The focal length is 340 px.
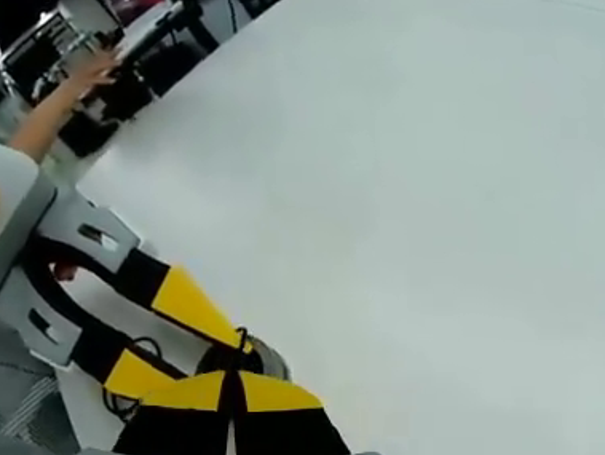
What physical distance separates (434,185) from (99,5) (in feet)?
18.12

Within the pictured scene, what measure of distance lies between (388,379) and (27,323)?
162 mm

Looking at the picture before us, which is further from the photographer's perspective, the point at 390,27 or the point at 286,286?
the point at 390,27

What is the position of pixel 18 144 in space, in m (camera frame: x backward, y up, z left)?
(-0.383, 0.129, 0.444)

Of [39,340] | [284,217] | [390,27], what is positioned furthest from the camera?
[390,27]

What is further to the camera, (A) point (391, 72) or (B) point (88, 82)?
(B) point (88, 82)

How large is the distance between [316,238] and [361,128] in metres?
0.10

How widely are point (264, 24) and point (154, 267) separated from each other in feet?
1.86

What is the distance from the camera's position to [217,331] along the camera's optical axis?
13.3 centimetres

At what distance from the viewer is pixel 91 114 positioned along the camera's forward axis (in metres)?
3.14

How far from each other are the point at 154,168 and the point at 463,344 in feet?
1.10

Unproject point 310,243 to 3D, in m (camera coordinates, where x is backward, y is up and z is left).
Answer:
(-0.191, -0.009, -0.005)

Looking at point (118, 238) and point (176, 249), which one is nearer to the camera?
point (118, 238)

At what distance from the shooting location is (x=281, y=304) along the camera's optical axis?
0.17m

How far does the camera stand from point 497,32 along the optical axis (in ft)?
0.79

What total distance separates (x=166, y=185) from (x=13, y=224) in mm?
200

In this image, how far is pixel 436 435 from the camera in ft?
0.35

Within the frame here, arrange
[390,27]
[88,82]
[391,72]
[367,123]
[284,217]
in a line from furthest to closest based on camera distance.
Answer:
1. [88,82]
2. [390,27]
3. [391,72]
4. [367,123]
5. [284,217]

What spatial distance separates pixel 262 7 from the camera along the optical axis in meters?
1.77

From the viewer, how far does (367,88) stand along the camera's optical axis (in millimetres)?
265

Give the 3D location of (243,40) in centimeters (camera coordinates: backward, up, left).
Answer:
(-52.9, 33.2, 9.3)

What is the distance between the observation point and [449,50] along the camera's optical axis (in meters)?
0.25

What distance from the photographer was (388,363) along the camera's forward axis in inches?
5.24
